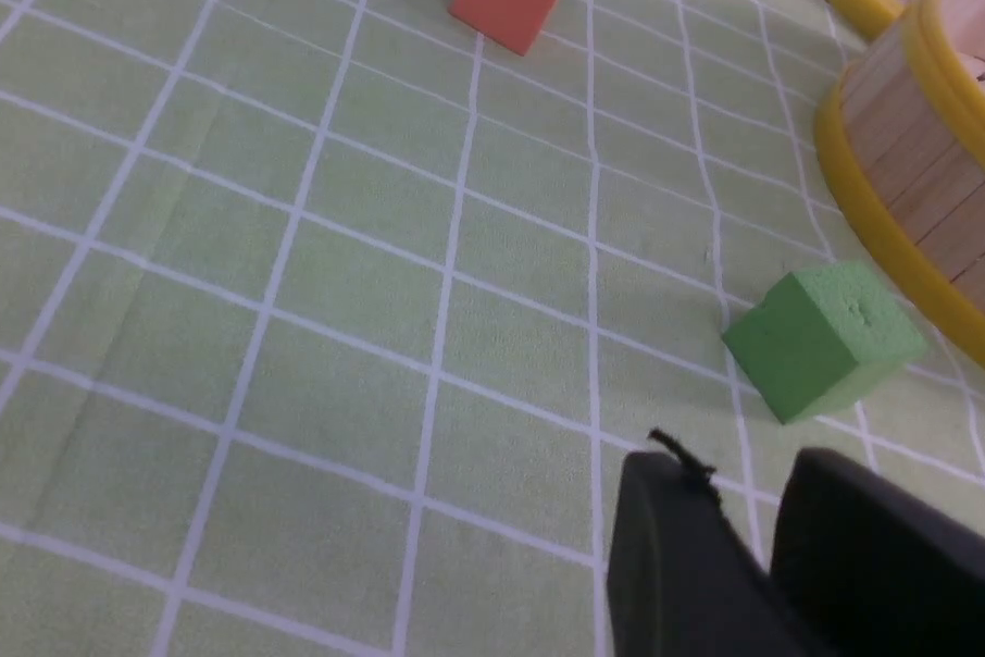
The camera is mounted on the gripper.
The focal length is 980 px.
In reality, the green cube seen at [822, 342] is 2 in wide.
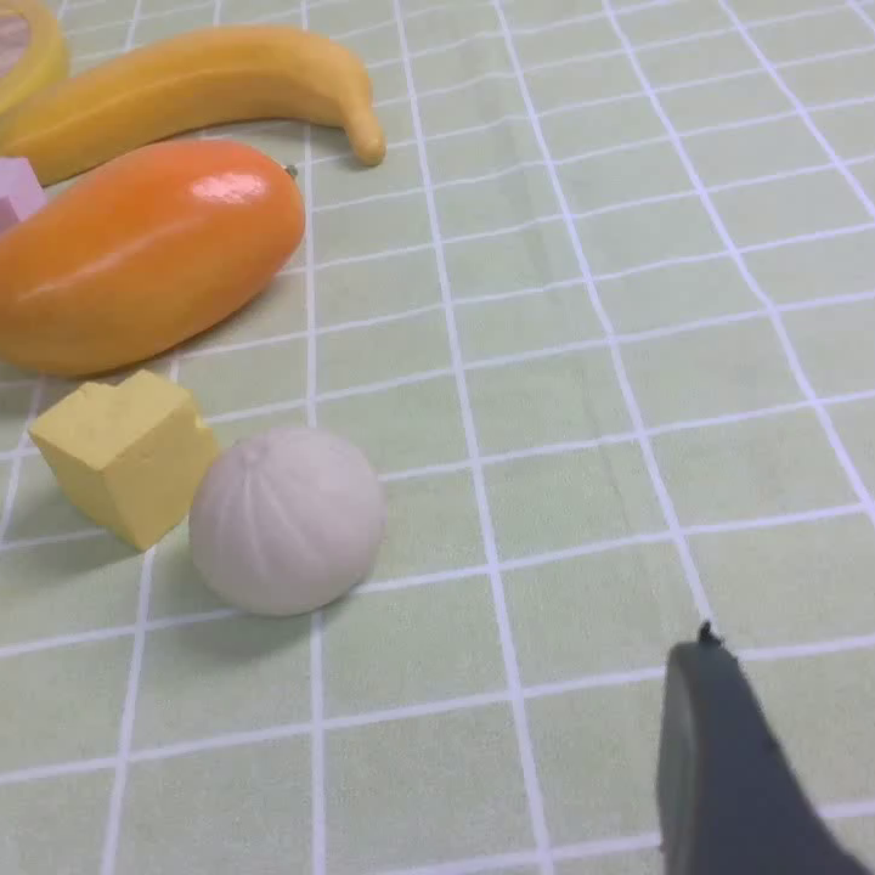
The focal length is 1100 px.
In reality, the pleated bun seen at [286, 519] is 2 in wide.
